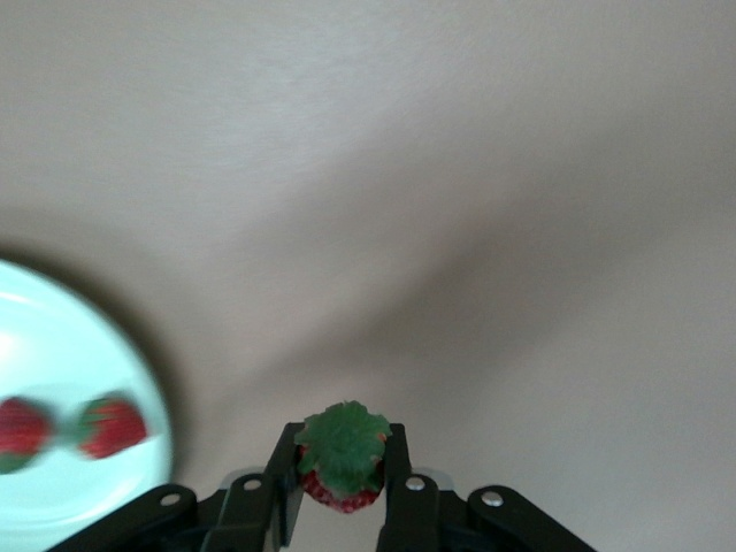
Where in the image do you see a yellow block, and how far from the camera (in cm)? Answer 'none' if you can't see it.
none
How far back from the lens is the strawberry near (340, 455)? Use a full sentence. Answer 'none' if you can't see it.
From the viewpoint of this photo, the strawberry near (340, 455) is 13 cm away.
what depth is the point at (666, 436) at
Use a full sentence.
By my estimate, the point at (666, 436) is 26 cm from the camera.
